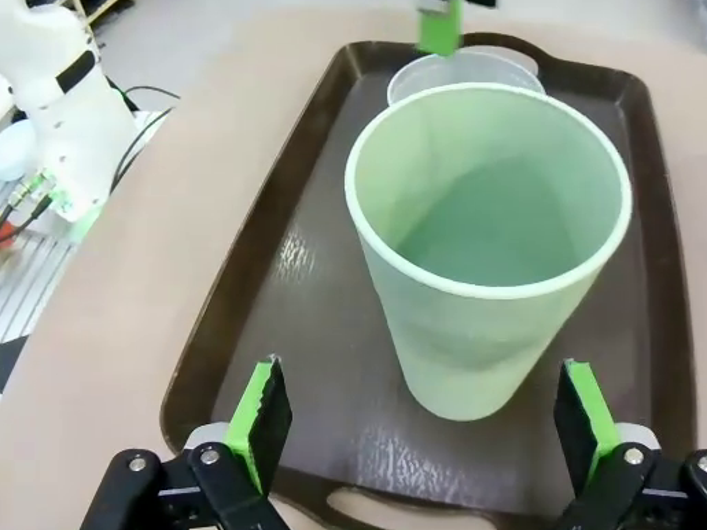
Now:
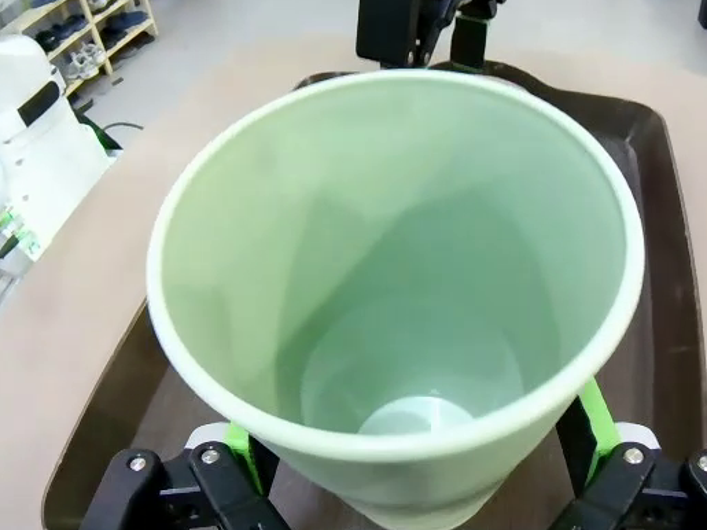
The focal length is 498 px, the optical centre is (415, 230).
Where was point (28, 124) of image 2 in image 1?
[65, 90]
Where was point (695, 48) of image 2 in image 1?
[671, 11]
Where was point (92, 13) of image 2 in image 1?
out of view
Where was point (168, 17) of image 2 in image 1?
out of view
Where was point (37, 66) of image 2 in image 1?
[75, 37]
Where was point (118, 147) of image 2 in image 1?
[137, 109]
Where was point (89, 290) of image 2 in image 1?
[163, 236]
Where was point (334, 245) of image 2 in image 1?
[453, 176]
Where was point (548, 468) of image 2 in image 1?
[574, 353]
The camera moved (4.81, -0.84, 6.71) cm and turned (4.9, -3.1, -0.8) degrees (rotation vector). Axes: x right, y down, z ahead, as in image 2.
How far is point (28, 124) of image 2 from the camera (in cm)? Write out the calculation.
Same point in image 1: (65, 90)
Lens distortion: too large to triangulate
Depth ~ 39.6 cm
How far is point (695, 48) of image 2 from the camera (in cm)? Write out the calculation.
Same point in image 1: (671, 11)
Lens distortion: too large to triangulate
Depth ~ 222.0 cm
